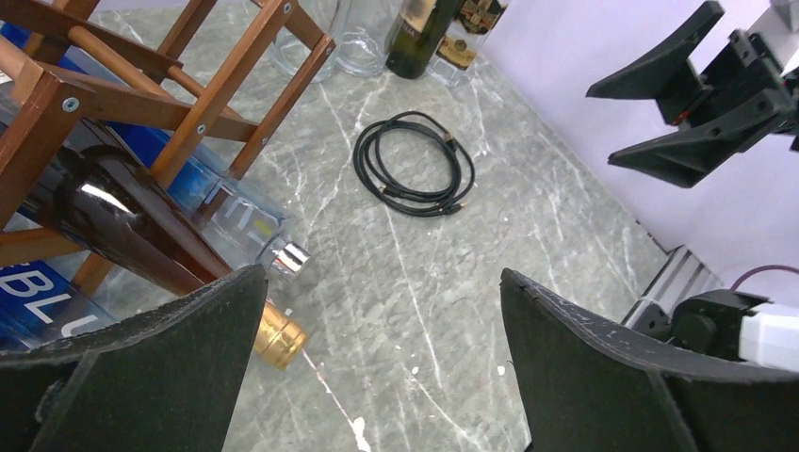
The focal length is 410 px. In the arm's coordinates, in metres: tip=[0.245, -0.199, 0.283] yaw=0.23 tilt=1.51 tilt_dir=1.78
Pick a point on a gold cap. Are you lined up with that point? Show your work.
Gold cap: pixel (279, 336)
Spot straight below the gripper: (276, 413)
Gap right in the image ≈ -0.022 m
Gap up in the image ≈ 0.016 m
Image right, in the arm's axes = (cos(yaw), sin(yaw)) = (cos(0.23), sin(0.23)) = (0.974, 0.228)
Image up, in the arm's axes = (-sin(yaw), cos(yaw)) = (-0.228, 0.974)
Move = gap right · image right + gap up · image up = -0.022 · (0.974, 0.228) + 0.016 · (-0.228, 0.974) = (-0.025, 0.011) m
New position = tip + move = (0.245, -0.199) + (-0.025, 0.011) = (0.220, -0.188) m
Length of the move = √((-0.025)² + 0.011²) = 0.027 m
Lined up (within 0.02 m)? 0.027 ≥ 0.02, so no
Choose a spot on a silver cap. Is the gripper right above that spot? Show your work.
Silver cap: pixel (291, 257)
Spot straight below the gripper: (276, 413)
Gap right in the image ≈ -0.020 m (measured in the arm's xy plane; from this camera angle, the point appears right of the landing spot)
Gap up in the image ≈ 0.105 m
Image right, in the arm's axes = (cos(yaw), sin(yaw)) = (cos(0.23), sin(0.23)) = (0.974, 0.228)
Image up, in the arm's axes = (-sin(yaw), cos(yaw)) = (-0.228, 0.974)
Move = gap right · image right + gap up · image up = -0.020 · (0.974, 0.228) + 0.105 · (-0.228, 0.974) = (-0.043, 0.098) m
New position = tip + move = (0.245, -0.199) + (-0.043, 0.098) = (0.202, -0.101) m
Length of the move = √((-0.043)² + 0.098²) = 0.107 m
Lined up (within 0.02 m)? 0.107 ≥ 0.02, so no
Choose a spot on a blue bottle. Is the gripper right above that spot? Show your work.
Blue bottle: pixel (220, 202)
Spot straight below the gripper: (276, 413)
Gap right in the image ≈ -0.082 m
Gap up in the image ≈ 0.131 m
Image right, in the arm's axes = (cos(yaw), sin(yaw)) = (cos(0.23), sin(0.23)) = (0.974, 0.228)
Image up, in the arm's axes = (-sin(yaw), cos(yaw)) = (-0.228, 0.974)
Move = gap right · image right + gap up · image up = -0.082 · (0.974, 0.228) + 0.131 · (-0.228, 0.974) = (-0.110, 0.109) m
New position = tip + move = (0.245, -0.199) + (-0.110, 0.109) = (0.135, -0.090) m
Length of the move = √((-0.110)² + 0.109²) = 0.155 m
Lined up (within 0.02 m)? 0.155 ≥ 0.02, so no
